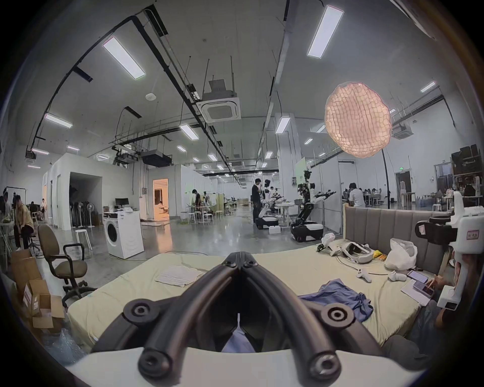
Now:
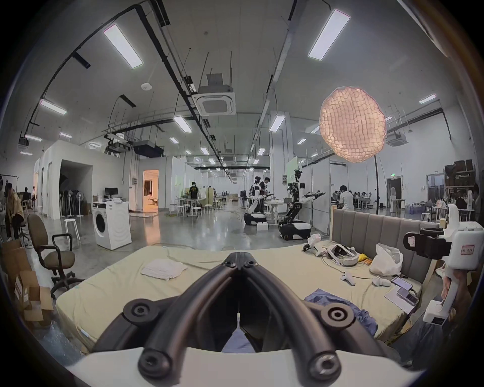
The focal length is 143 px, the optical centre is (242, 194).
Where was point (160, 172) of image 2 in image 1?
[169, 180]
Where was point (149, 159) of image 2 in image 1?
[158, 168]
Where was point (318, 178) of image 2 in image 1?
[328, 177]
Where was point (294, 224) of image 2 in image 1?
[306, 226]
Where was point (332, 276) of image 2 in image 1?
[348, 274]
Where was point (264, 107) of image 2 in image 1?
[269, 109]
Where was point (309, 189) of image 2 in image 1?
[320, 189]
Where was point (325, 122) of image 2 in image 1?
[330, 119]
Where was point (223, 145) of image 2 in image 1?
[231, 151]
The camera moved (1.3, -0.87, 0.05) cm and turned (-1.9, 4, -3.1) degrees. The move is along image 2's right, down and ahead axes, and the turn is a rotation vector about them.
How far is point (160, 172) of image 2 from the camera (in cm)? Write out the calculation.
Match in image 1: (169, 180)
Lens distortion: too large to triangulate
Depth by eye ≈ 685.4 cm
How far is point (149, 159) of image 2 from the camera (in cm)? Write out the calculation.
Match in image 1: (158, 168)
Lens distortion: too large to triangulate
Depth by eye ≈ 671.9 cm
